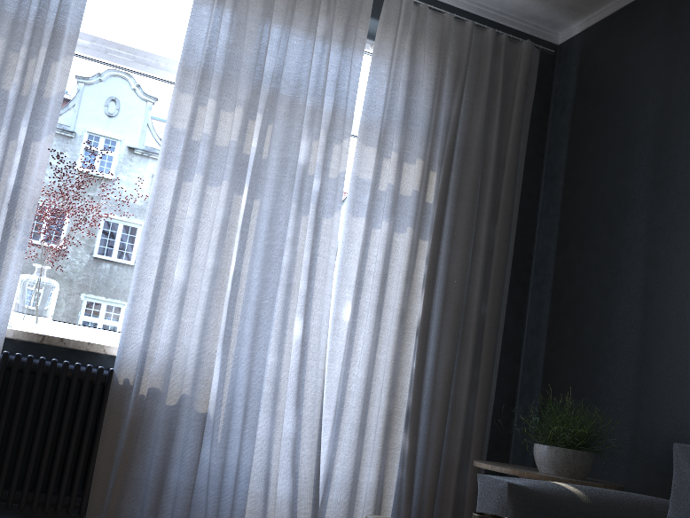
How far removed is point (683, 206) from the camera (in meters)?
3.33

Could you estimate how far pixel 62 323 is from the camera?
3.52 metres

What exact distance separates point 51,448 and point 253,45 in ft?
6.48

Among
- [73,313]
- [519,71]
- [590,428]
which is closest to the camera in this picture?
[590,428]

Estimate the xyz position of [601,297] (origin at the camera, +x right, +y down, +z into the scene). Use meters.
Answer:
(1.21, 0.18, 3.69)

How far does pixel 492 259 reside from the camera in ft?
12.9

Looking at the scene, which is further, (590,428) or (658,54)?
(658,54)

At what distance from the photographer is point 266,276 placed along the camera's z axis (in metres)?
3.48

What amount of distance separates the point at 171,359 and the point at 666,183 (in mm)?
2273

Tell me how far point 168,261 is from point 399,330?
3.72ft

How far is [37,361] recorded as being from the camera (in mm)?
3197

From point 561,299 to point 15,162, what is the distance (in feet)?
8.61

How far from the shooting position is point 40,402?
10.8ft

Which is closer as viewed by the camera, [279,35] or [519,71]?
[279,35]

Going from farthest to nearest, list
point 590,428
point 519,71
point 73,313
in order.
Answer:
1. point 519,71
2. point 73,313
3. point 590,428

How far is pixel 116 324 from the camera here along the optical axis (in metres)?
3.64

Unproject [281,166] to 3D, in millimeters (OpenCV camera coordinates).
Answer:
(-289, -423, 3589)

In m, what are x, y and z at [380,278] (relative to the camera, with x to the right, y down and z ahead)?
(0.17, 0.09, 3.73)

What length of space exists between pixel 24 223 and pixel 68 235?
0.81 ft

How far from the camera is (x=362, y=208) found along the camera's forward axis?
12.2ft

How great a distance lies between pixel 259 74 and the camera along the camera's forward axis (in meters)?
3.57

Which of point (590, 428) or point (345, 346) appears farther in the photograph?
point (345, 346)

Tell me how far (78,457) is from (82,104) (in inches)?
63.6
